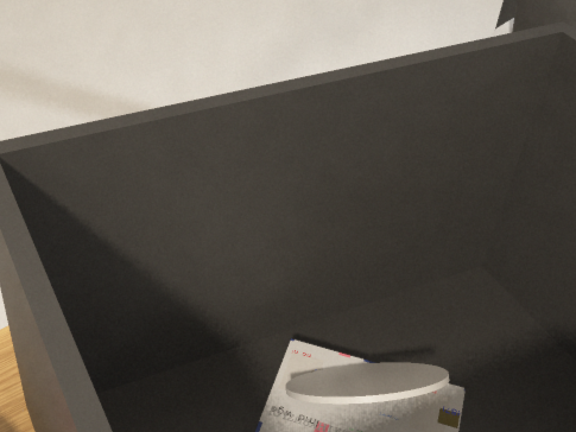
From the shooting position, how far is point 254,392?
0.566 meters

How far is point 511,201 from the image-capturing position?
638mm

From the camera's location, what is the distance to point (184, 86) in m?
2.473

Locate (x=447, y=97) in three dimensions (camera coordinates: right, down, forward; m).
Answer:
(0.105, -0.078, 0.538)

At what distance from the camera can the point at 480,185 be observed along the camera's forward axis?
618 mm

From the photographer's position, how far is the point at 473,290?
66.7 centimetres

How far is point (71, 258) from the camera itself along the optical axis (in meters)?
0.464

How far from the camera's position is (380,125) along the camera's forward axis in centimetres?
52.3

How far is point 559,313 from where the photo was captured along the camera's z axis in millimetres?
620

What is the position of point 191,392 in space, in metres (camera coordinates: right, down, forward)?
(-0.069, 0.126, 0.561)

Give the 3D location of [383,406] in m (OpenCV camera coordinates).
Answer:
(0.064, 0.129, 0.540)

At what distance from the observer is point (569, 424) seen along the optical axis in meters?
0.571
